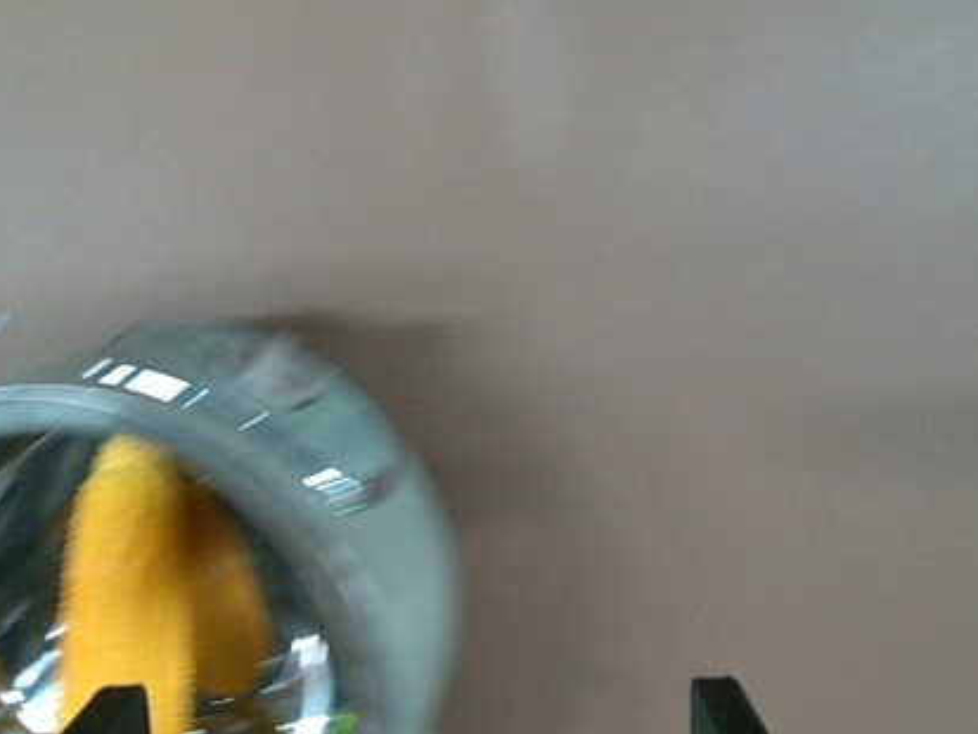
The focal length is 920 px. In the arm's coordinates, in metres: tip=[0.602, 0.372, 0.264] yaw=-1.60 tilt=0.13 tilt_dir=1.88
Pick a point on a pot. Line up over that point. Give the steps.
Pot: pixel (399, 526)
Where the gripper would land: (528, 402)
Error right in the picture ≈ -0.047 m
Error up in the picture ≈ -0.037 m
Picture right, in the arm's axes = (cos(yaw), sin(yaw)) = (cos(-1.60), sin(-1.60)) = (-0.029, -1.000)
Picture up, in the arm's axes = (-sin(yaw), cos(yaw)) = (1.000, -0.029)
Move = error right · picture right + error up · picture up = -0.047 · (-0.029, -1.000) + (-0.037) · (1.000, -0.029) = (-0.036, 0.048) m
New position = tip + move = (0.602, 0.372) + (-0.036, 0.048) = (0.566, 0.420) m
Distance to move = √((-0.036)² + 0.048²) = 0.060 m
Lined up to begin with (within 0.02 m)? 0.060 ≥ 0.02, so no
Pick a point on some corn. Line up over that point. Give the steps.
Corn: pixel (119, 583)
Where the gripper would land: (528, 402)
Error right in the picture ≈ -0.123 m
Error up in the picture ≈ -0.033 m
Picture right, in the arm's axes = (cos(yaw), sin(yaw)) = (cos(-1.60), sin(-1.60)) = (-0.029, -1.000)
Picture up, in the arm's axes = (-sin(yaw), cos(yaw)) = (1.000, -0.029)
Move = error right · picture right + error up · picture up = -0.123 · (-0.029, -1.000) + (-0.033) · (1.000, -0.029) = (-0.029, 0.124) m
New position = tip + move = (0.602, 0.372) + (-0.029, 0.124) = (0.573, 0.496) m
Distance to move = √((-0.029)² + 0.124²) = 0.127 m
Lined up to begin with (within 0.02 m)? 0.127 ≥ 0.02, so no
